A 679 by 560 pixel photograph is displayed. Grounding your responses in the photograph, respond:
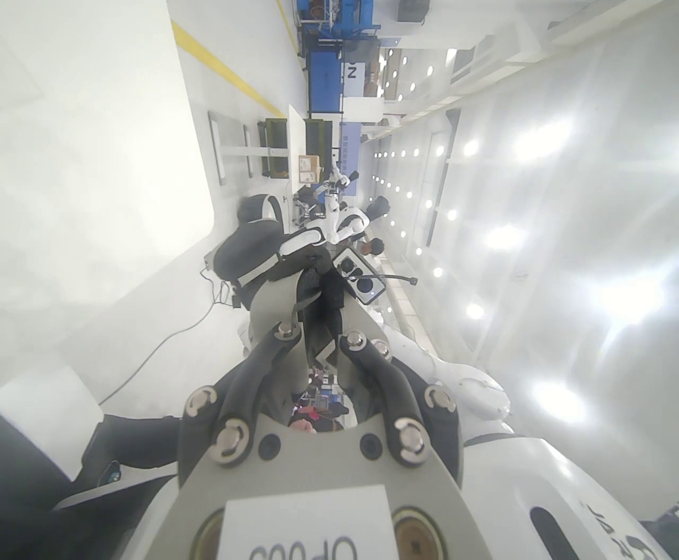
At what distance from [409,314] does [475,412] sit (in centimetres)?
623.2

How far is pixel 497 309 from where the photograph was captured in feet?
14.41

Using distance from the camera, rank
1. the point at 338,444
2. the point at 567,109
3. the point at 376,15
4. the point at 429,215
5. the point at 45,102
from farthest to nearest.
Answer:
the point at 429,215 → the point at 376,15 → the point at 567,109 → the point at 45,102 → the point at 338,444

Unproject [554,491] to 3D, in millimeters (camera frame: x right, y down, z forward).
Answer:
(268, 250, 278)

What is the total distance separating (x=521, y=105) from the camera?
13.108ft

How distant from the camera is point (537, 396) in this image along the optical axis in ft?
12.36

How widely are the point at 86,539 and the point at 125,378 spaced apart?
880mm

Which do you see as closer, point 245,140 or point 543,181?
point 245,140

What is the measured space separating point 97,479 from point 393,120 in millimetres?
7637

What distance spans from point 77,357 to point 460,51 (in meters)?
7.13

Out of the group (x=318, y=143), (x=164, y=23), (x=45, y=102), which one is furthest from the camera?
(x=318, y=143)

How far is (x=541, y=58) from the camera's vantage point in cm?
377.4

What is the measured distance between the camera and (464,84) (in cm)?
462.3

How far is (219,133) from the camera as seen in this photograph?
182.4 cm

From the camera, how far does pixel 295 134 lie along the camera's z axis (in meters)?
1.79

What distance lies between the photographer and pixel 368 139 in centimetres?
624.3

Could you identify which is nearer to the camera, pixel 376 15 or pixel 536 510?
pixel 536 510

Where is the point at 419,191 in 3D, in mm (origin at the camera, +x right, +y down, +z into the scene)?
(2562, -2404, 6532)

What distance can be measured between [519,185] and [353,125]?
3.66 metres

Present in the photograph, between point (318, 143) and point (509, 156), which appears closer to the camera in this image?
point (318, 143)

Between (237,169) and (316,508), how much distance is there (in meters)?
2.49

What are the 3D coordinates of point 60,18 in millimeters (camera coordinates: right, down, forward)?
(-264, -257, 234)

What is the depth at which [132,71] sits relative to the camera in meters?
0.32
